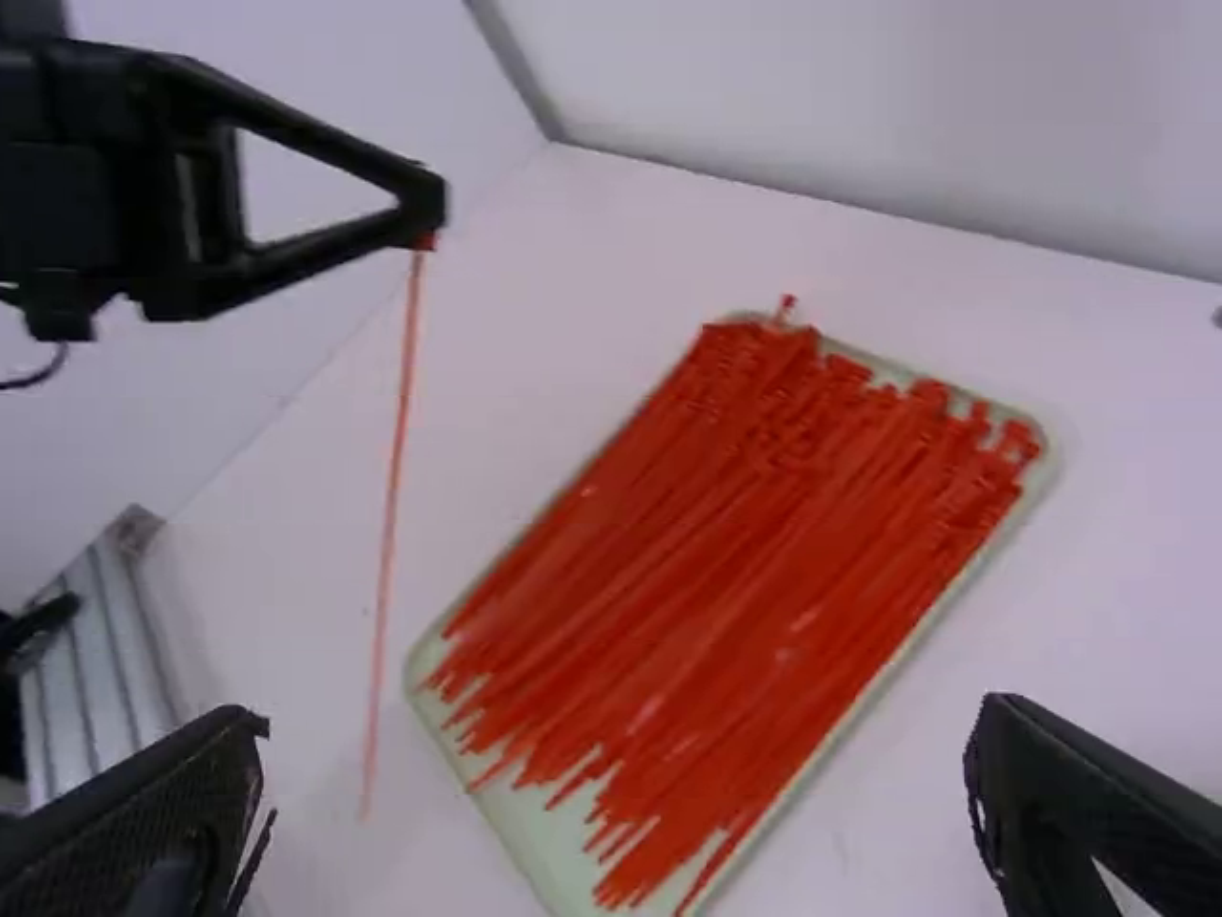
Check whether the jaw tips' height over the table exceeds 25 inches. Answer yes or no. No
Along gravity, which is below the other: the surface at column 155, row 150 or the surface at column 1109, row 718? The surface at column 1109, row 718
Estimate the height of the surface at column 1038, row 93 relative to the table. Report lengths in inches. 3.7 inches
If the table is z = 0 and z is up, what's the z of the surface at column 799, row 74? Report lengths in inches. 3.7 inches
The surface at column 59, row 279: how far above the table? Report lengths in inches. 13.8 inches
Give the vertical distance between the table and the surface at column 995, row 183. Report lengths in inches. 1.0 inches
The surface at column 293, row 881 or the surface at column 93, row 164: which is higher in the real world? The surface at column 93, row 164
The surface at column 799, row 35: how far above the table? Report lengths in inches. 4.9 inches
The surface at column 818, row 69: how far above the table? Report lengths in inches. 3.9 inches
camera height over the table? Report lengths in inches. 15.5 inches
